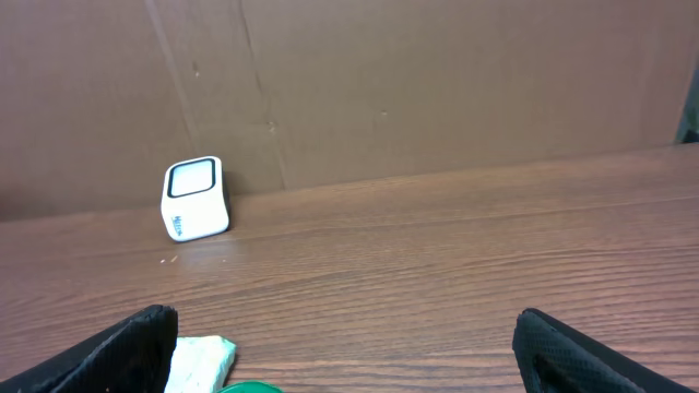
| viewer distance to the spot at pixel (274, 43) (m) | 0.545 |
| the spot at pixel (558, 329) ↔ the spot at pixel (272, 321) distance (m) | 0.317 |
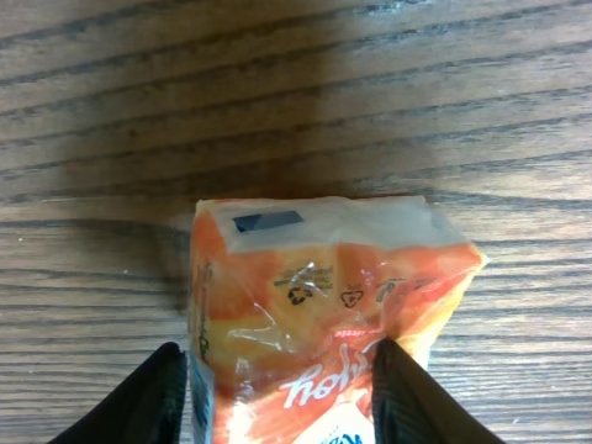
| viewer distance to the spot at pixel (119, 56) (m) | 0.077 |
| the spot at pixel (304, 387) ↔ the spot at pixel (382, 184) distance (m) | 0.047 |
